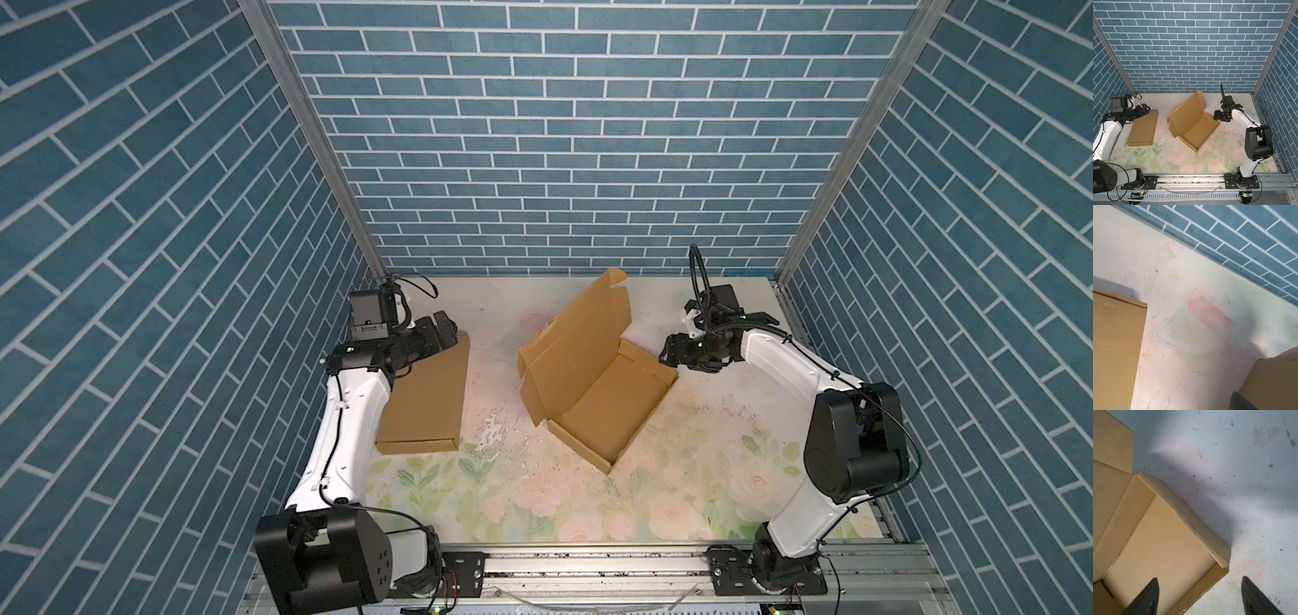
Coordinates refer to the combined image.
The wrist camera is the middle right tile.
Question: I need to know which of the spot at pixel x=1161, y=234 and the spot at pixel x=1106, y=213 is farther from the camera.
Answer: the spot at pixel x=1161, y=234

Question: Which one is closer to the lens, the spot at pixel x=1217, y=325 or the spot at pixel x=1170, y=341, in this image?
Answer: the spot at pixel x=1170, y=341

Question: What's the camera's distance to the spot at pixel x=1198, y=316? Round it. Spell it out.
Answer: sixteen inches

Question: Report the depth value at the spot at pixel x=1206, y=347. Round it. Spell it out.
Answer: sixteen inches

